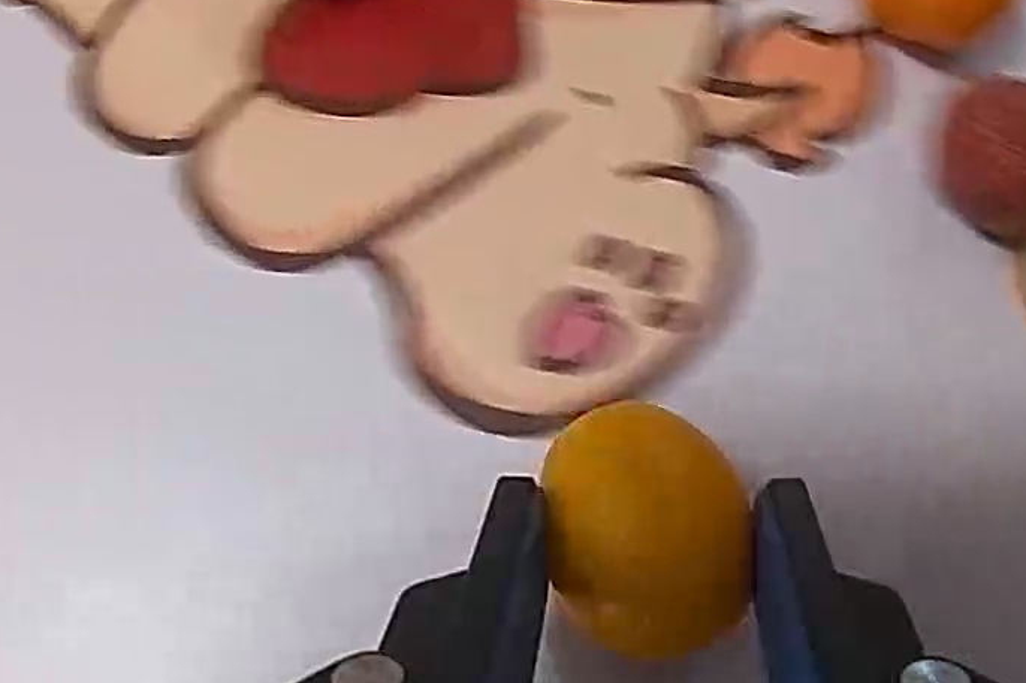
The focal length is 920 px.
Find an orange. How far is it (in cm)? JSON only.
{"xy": [652, 561], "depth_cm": 11.2}
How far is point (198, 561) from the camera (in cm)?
13.5
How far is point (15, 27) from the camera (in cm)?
17.6
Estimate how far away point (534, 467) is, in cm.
14.9
